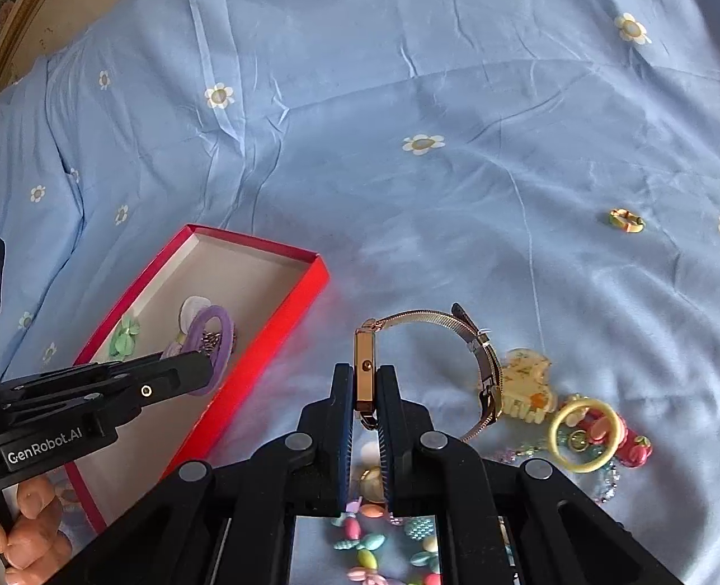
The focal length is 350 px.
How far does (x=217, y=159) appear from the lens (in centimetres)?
46.9

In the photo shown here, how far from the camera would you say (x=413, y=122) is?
36.4 cm

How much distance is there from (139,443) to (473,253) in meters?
0.301

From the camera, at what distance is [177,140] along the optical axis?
477mm

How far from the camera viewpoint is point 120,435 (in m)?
0.232

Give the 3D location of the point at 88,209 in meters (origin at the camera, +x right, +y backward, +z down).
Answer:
(-0.662, -0.627, -0.197)

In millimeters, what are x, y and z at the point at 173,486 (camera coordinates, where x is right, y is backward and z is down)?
(-42, -61, 44)

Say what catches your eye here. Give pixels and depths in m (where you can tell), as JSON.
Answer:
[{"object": "red box", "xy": [263, 349], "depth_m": 0.230}, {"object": "small ring", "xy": [625, 221]}, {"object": "purple tie", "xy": [210, 342]}, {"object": "yellow ring bangle", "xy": [584, 432]}, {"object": "rose-gold watch", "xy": [365, 371], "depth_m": 0.116}]

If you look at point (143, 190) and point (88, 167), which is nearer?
point (143, 190)

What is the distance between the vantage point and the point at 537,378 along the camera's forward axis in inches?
5.96

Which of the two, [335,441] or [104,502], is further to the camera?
[104,502]

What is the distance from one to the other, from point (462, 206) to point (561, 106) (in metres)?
0.195

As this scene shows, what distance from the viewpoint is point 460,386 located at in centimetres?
18.4

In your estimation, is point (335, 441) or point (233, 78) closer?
point (335, 441)

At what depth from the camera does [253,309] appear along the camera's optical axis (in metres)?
0.278

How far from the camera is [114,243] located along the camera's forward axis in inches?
19.87

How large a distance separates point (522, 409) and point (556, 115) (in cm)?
31.3

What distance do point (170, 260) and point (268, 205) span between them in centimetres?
13.1
